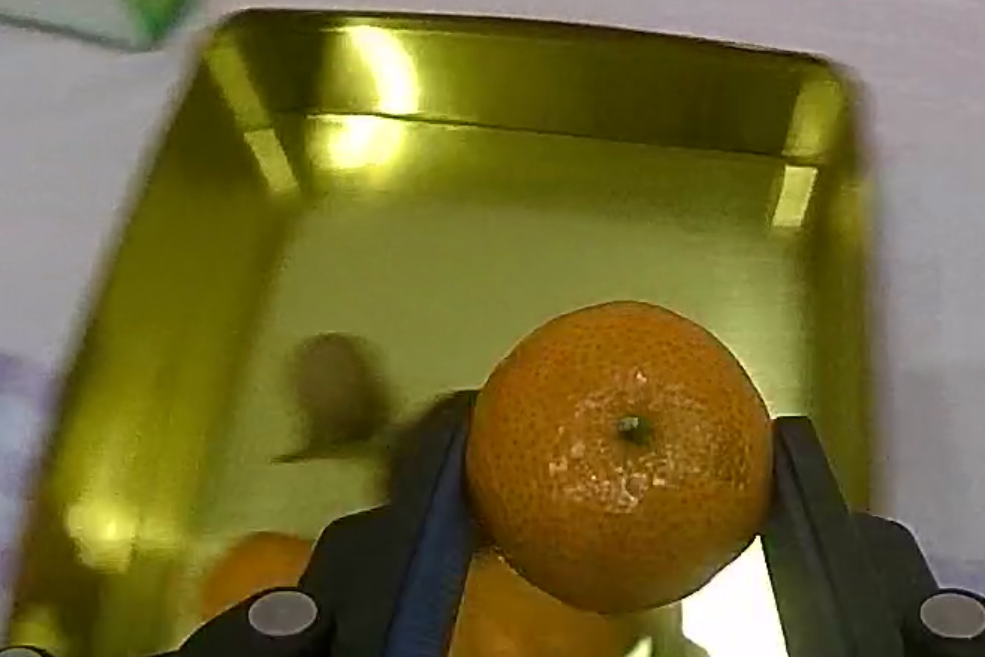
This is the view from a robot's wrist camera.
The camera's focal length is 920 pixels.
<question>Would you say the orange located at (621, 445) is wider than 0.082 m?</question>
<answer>Nope</answer>
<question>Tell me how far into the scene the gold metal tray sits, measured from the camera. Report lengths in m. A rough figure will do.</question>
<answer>Around 0.26 m</answer>
